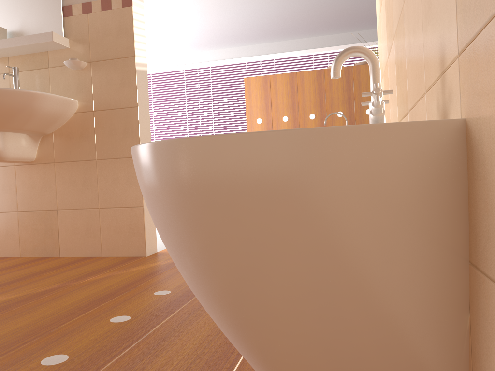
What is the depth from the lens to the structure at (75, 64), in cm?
232.0
